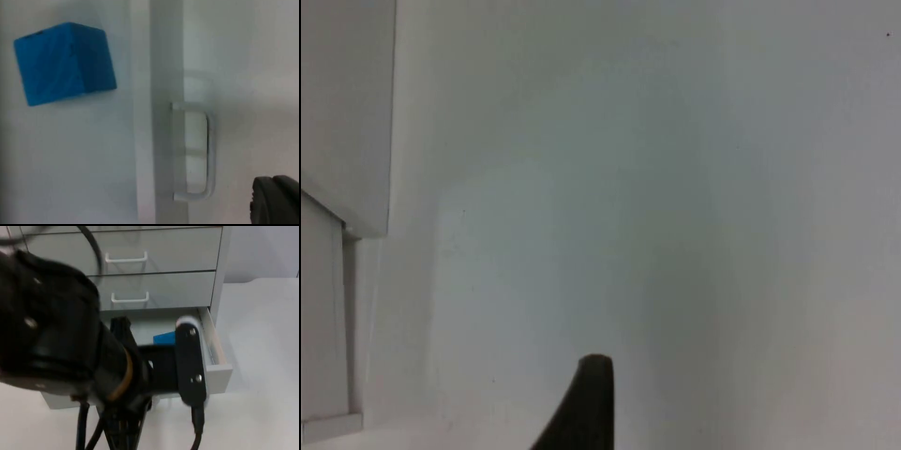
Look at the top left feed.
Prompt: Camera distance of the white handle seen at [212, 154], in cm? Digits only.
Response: 22.7

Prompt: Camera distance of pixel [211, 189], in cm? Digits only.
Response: 23.0

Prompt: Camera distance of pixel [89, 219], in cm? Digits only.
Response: 28.8

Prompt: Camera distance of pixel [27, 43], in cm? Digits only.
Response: 21.8

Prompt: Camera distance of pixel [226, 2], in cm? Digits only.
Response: 21.4

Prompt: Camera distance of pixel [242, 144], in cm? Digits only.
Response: 21.6

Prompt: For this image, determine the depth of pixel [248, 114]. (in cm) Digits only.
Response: 21.2

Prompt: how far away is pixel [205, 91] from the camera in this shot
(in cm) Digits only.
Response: 22.6

